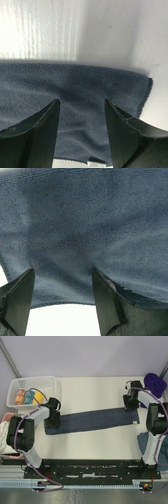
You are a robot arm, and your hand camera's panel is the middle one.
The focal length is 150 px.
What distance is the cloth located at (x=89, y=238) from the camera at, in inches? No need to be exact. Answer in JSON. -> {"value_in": 5}
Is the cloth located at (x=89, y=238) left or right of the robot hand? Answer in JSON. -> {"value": "right"}
